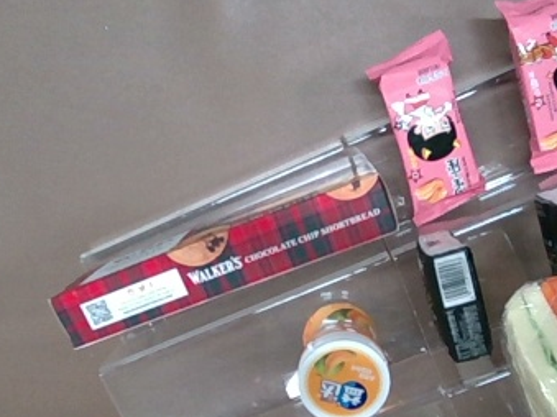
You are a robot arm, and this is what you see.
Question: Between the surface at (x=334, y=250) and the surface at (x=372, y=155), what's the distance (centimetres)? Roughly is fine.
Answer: 13

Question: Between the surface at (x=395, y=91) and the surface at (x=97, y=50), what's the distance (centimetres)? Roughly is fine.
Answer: 24

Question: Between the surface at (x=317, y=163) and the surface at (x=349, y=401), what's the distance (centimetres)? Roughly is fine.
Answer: 21

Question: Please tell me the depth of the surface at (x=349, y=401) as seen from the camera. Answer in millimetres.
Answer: 364

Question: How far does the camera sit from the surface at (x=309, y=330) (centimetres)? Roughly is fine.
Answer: 43

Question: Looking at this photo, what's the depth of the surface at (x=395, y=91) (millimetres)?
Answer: 441

